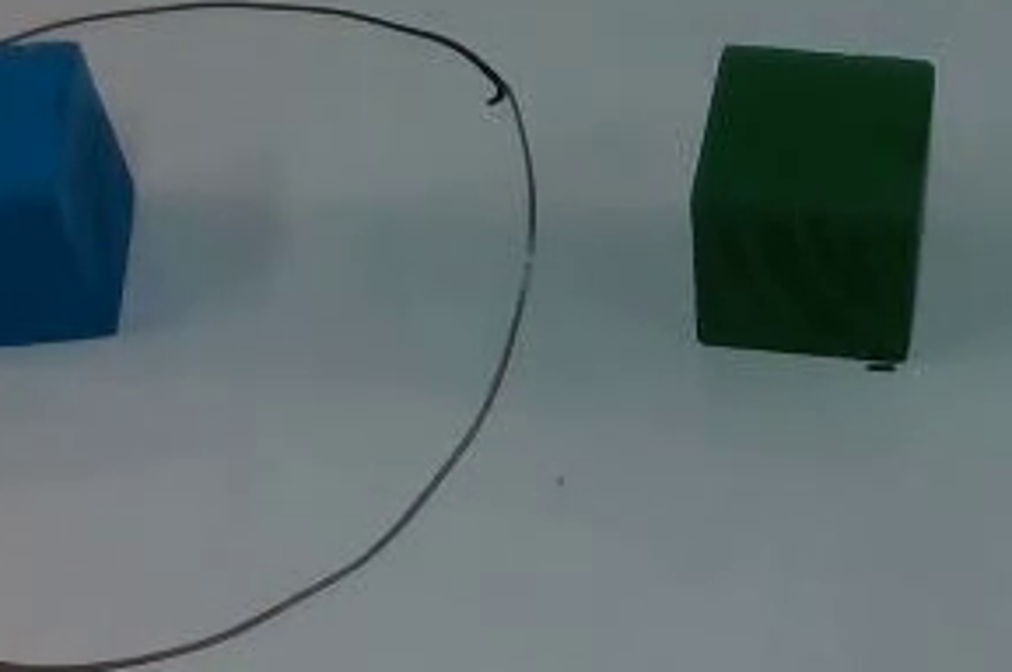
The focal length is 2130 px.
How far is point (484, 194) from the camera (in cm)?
52.3
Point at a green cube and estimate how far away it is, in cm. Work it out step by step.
Location: (821, 141)
Endpoints: (795, 350), (822, 54)
Size in the image = √((822 - 795)² + (350 - 54)²) = 297 px
True size ≈ 6.7 cm
Depth = focal length × true size / size in the image = 2130 × 6.7 / 297 = 48.1 cm
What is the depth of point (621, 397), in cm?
48.0
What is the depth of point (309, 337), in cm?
49.3
